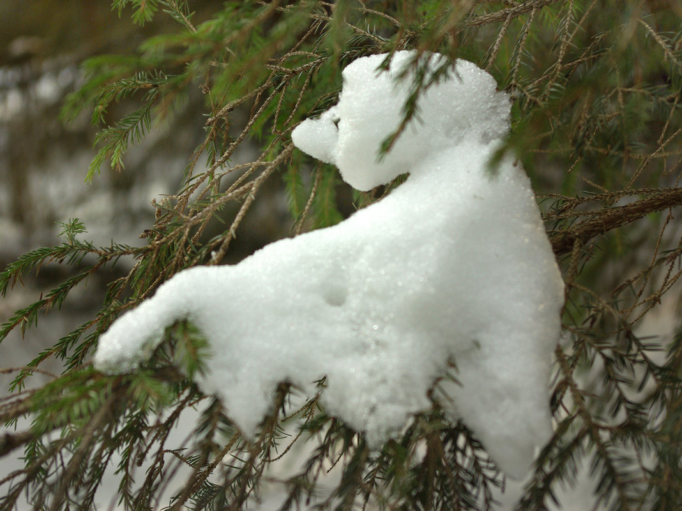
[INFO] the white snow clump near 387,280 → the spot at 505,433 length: 3.9 inches.
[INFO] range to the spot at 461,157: 14.4 inches.
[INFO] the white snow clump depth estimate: 13.2 inches.
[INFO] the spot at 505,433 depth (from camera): 12.6 inches.
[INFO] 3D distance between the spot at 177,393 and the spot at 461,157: 8.2 inches.
